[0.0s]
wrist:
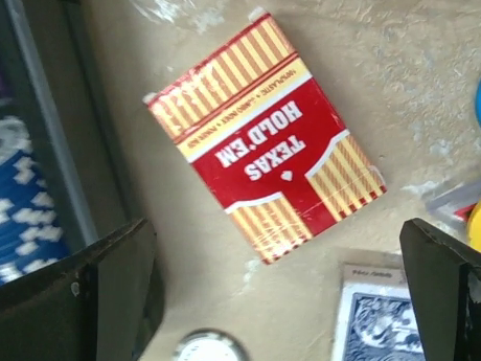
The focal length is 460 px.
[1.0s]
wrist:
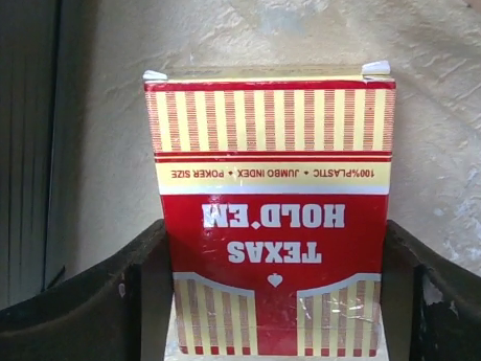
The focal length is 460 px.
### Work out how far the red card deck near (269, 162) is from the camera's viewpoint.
11.8 cm.

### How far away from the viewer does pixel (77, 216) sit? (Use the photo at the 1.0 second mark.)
16.2 cm.

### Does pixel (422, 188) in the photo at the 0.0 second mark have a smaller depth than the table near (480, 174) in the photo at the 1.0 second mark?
No.

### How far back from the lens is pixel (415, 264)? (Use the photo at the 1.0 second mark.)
9.9 cm.

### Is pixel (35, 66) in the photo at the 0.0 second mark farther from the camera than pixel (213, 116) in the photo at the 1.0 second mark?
Yes.

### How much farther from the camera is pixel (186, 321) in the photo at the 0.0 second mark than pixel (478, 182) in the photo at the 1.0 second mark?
10.9 cm.

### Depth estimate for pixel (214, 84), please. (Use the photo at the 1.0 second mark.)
11.3 cm.

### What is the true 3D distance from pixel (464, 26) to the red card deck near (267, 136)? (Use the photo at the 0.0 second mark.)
9.7 cm.

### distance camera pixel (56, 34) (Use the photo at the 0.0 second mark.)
18.1 cm.

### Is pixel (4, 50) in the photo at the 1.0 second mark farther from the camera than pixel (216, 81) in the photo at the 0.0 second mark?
No.

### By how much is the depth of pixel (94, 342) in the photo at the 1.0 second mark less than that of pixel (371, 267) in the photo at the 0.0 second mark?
13.7 cm.

